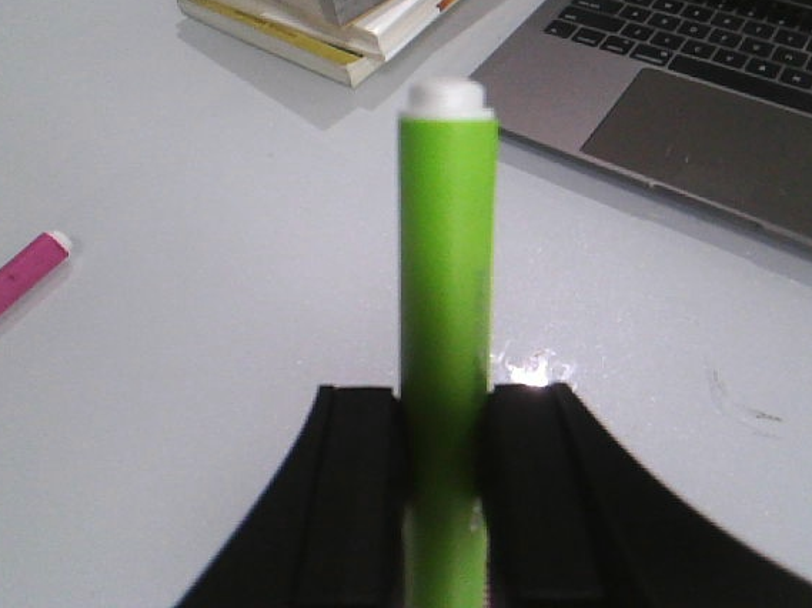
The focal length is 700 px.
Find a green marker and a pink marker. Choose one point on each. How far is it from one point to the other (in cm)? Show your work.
Green marker: pixel (447, 164), depth: about 9.6 cm
Pink marker: pixel (52, 247), depth: about 33.3 cm
Gap across the image: about 18.1 cm
Depth gap = 33.3 - 9.6 = 23.7 cm
Distance = sqrt(gap across the image^2 + depth gap^2) = sqrt(18.1^2 + 23.7^2) = 29.8 cm
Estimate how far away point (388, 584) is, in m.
0.078
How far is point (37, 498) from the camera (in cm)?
27.1
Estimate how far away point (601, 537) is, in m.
0.080
